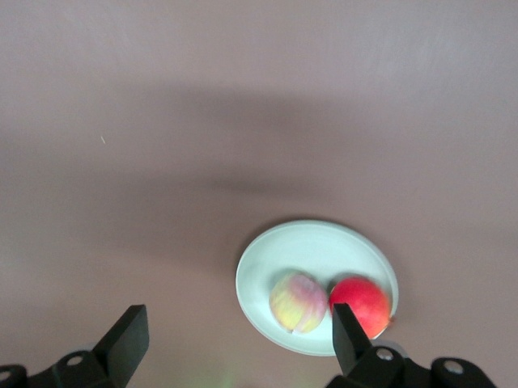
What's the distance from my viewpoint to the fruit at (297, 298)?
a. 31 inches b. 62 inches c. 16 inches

c

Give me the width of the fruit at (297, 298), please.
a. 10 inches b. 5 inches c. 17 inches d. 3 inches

d

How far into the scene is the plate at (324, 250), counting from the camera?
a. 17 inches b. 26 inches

a

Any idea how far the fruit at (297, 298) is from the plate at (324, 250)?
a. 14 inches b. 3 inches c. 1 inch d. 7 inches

b

